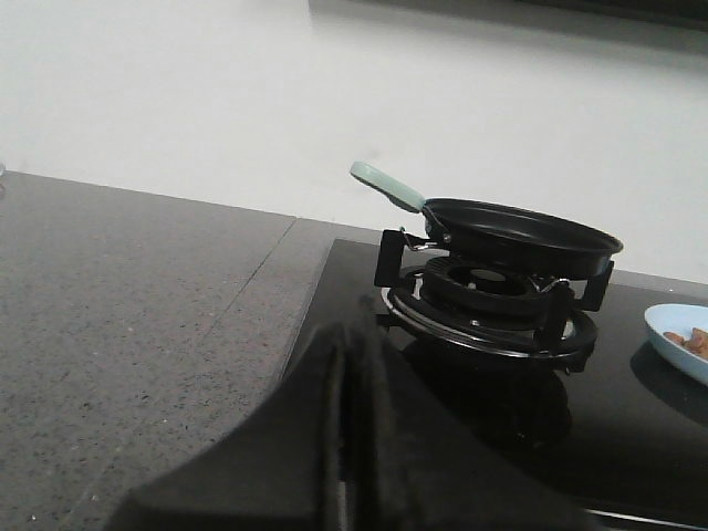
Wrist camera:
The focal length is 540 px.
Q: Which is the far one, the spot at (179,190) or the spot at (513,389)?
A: spot at (179,190)
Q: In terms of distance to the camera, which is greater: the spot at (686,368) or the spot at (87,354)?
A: spot at (686,368)
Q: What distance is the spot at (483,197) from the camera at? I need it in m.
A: 0.730
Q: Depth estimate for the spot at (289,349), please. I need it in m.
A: 0.371
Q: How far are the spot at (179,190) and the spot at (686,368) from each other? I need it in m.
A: 0.619
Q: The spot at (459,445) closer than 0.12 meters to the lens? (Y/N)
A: Y
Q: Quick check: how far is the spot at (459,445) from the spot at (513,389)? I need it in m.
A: 0.302
